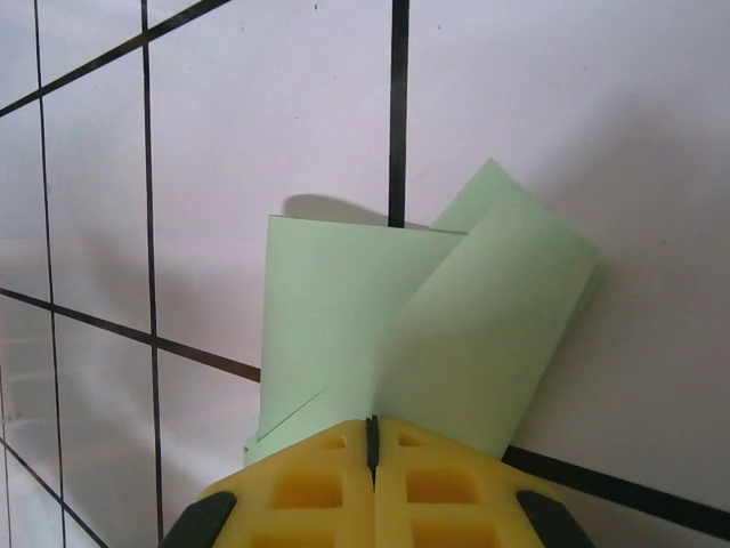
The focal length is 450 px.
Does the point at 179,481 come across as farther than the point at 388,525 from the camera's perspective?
Yes

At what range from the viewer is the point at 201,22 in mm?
125

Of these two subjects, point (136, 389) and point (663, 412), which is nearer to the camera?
point (663, 412)

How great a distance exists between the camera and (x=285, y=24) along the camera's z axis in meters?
0.10

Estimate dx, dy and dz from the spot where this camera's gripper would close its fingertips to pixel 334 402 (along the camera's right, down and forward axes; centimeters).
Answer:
(-0.9, -0.7, 0.8)

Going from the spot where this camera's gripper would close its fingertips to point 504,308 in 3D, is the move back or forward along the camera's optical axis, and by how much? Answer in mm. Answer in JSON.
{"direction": "back", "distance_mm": 18}

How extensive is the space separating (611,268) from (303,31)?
82 mm

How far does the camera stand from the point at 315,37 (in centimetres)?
9.9

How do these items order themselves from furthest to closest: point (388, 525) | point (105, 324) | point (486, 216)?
point (105, 324) → point (486, 216) → point (388, 525)

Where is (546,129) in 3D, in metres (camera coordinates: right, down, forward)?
(0.029, -0.024, 0.071)

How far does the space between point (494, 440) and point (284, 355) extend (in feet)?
0.18

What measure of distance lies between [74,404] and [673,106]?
0.24 m

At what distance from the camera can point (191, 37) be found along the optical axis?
0.422 feet

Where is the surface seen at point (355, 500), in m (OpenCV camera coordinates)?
(-0.001, 0.030, 0.061)

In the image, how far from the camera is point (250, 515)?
0.193 feet

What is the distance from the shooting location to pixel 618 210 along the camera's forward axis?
0.07 meters

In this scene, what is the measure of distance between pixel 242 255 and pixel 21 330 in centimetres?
20.7

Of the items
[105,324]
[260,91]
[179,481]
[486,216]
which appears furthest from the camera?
[105,324]

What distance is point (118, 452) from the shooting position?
180 mm

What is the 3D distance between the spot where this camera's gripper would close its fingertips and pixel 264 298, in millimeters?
47

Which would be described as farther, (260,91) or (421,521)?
(260,91)

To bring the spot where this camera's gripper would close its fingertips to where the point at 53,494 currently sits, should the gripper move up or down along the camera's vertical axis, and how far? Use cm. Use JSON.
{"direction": "down", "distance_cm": 7.9}

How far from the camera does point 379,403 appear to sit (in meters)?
0.09

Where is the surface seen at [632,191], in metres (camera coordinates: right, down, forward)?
(0.038, -0.013, 0.064)

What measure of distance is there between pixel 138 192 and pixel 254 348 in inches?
3.00

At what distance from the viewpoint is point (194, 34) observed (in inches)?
5.02

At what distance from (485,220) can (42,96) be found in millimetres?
223
